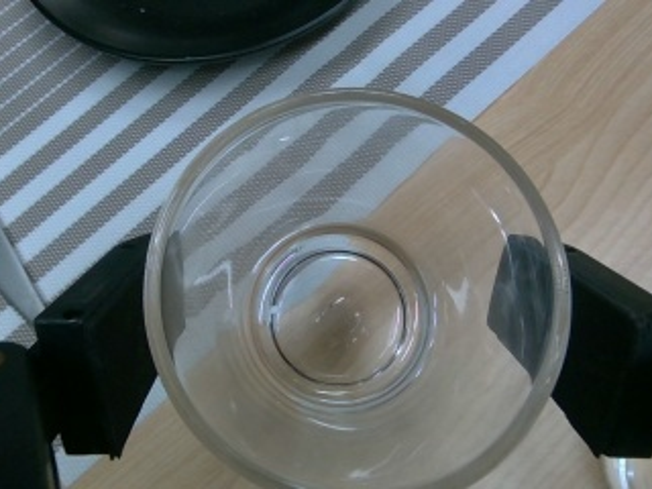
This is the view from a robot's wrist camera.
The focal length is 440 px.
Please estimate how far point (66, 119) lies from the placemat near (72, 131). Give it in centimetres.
Roughly 0.8 centimetres in a straight line.
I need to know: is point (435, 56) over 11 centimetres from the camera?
Yes.
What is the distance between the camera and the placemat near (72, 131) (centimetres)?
I'd estimate 21.4 centimetres.
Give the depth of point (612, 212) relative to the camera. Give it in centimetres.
Maybe 19.7 centimetres.
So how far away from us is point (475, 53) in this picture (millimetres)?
Somewhere near 215 millimetres.
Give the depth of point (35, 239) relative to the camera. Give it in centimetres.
Somewhere near 20.2 centimetres.
